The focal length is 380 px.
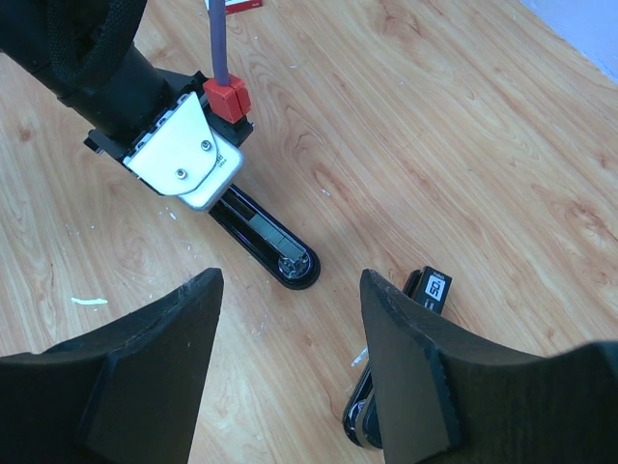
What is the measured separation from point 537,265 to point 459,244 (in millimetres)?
74

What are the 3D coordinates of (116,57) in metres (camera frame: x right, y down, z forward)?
(-0.105, -0.095, 0.205)

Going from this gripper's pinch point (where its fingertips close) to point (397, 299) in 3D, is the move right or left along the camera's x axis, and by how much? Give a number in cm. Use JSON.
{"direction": "right", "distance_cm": 3.3}

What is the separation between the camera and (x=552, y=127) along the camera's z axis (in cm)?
40.2

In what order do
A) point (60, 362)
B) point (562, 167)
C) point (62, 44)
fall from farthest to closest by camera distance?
point (562, 167) → point (62, 44) → point (60, 362)

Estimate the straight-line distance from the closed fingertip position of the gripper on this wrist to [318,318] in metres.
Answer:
0.193

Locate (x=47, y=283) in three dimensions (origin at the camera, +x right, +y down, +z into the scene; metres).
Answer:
(-0.240, 0.050, 0.345)

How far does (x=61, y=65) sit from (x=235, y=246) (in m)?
0.198

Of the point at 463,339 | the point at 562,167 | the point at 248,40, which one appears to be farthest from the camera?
the point at 248,40

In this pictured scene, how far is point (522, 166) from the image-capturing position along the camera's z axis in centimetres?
38.5

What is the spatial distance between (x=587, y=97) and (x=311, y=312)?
389 mm

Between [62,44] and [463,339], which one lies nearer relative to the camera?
[463,339]

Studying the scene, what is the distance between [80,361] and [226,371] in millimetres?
277

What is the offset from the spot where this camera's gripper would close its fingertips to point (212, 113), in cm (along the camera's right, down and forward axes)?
(-4.4, -8.2, 5.2)

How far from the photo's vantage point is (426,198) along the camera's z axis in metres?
0.373

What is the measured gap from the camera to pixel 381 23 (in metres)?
0.458

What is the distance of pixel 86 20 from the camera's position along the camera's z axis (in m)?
0.186

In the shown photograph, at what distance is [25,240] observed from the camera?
0.360 metres

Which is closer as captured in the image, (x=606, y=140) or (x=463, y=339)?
(x=463, y=339)

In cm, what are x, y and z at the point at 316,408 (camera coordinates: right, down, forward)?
(0.8, 14.6, 30.6)

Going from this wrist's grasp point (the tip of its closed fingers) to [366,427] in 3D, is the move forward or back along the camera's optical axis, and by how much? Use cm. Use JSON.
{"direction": "forward", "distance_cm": 9.5}

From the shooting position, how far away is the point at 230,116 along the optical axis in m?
0.190

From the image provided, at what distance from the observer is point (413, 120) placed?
0.407m

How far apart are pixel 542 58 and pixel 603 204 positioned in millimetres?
188

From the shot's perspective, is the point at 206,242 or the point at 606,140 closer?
the point at 206,242

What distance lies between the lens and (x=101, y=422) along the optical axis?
6.3cm

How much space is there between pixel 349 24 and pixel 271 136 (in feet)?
0.608
